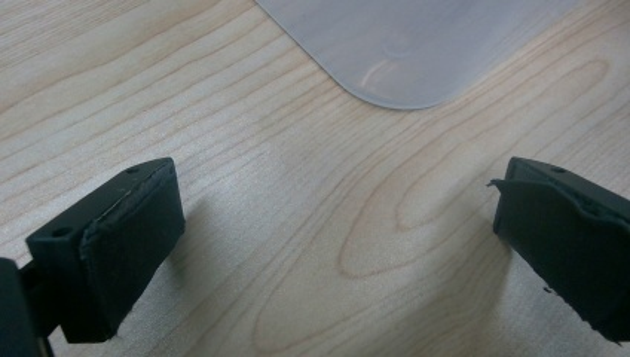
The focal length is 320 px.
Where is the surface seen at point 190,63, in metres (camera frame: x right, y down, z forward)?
(-0.046, -0.043, 0.119)

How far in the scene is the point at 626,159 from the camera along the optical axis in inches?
4.19

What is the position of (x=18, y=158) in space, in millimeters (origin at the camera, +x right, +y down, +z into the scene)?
(-97, -7, 105)

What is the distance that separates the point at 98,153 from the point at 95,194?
47mm

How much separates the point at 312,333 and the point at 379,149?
59mm

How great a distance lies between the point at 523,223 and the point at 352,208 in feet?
0.146

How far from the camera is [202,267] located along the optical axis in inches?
3.63

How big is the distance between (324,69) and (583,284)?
0.095m

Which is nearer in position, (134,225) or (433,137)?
(134,225)

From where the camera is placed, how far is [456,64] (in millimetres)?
119

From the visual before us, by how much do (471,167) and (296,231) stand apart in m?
0.060

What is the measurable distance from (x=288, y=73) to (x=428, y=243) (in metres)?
0.075

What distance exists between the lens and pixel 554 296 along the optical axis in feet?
0.294

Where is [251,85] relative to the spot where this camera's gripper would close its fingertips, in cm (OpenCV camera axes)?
(-3.3, -3.5, 0.4)

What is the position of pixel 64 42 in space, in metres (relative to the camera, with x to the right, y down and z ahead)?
(-0.096, -0.052, 0.123)

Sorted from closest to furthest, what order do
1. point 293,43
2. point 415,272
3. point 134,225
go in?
point 134,225 → point 415,272 → point 293,43

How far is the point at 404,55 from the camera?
120 millimetres

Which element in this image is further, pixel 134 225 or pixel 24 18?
pixel 24 18

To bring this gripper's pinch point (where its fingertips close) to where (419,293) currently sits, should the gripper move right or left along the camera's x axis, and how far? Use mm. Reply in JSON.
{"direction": "right", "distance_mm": 19}

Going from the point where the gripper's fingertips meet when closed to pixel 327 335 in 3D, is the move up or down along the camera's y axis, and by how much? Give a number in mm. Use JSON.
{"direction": "down", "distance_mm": 40}

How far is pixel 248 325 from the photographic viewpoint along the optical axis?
8.7 cm

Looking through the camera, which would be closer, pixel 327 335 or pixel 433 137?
pixel 327 335

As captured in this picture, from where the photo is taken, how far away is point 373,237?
0.095 meters

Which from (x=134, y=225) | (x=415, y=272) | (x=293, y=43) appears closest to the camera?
(x=134, y=225)

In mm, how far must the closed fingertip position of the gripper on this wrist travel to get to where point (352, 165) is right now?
10

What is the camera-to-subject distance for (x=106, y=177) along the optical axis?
10.2cm

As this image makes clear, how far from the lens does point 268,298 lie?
89 mm
